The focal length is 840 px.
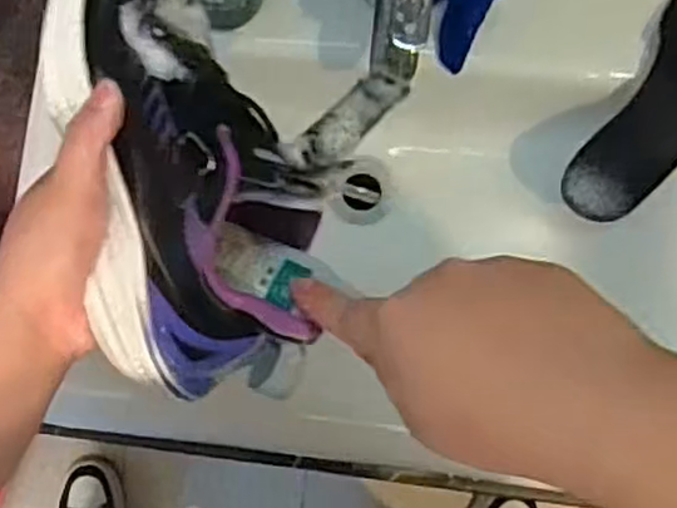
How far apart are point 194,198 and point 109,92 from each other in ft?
0.261

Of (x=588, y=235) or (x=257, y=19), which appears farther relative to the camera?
(x=588, y=235)

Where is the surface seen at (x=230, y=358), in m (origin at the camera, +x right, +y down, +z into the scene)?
(-0.053, 0.051, 0.407)

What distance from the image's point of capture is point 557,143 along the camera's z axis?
2.353ft

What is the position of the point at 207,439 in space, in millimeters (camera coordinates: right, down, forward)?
(-107, 151, 674)

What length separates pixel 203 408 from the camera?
2.221ft

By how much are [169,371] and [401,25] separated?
0.273 m

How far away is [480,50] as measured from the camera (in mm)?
757

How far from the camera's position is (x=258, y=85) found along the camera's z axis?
64.1 centimetres

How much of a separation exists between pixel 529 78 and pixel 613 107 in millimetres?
89

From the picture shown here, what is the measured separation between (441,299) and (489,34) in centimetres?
47.5

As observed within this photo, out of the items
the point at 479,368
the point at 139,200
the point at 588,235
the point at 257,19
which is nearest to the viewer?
the point at 479,368

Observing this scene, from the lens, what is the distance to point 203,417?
2.217ft

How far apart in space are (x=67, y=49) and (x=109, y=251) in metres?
0.101

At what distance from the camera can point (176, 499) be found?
131.4 centimetres

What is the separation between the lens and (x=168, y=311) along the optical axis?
40.1 centimetres

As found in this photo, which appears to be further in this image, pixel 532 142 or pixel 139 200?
pixel 532 142

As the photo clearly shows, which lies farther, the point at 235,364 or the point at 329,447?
the point at 329,447

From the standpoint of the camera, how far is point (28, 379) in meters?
0.382

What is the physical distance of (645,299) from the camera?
27.68 inches

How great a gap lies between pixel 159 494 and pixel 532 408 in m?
1.124

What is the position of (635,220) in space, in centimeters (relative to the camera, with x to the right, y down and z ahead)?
(22.6, -2.5, 71.0)

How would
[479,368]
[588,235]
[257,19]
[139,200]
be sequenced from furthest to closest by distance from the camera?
[588,235] → [257,19] → [139,200] → [479,368]
